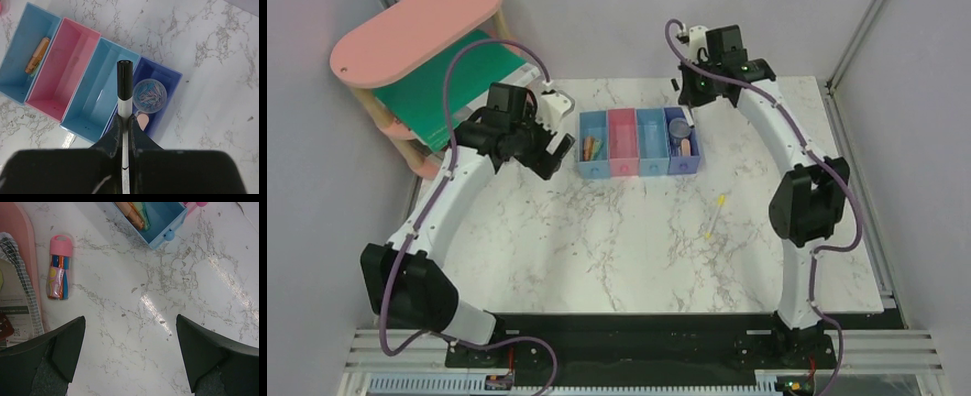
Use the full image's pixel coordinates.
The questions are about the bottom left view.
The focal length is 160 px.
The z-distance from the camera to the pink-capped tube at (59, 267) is 321 millimeters.
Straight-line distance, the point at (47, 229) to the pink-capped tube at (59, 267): 105 millimeters.
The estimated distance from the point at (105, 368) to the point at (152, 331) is 153 millimeters.
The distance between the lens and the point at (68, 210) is 334 millimeters.
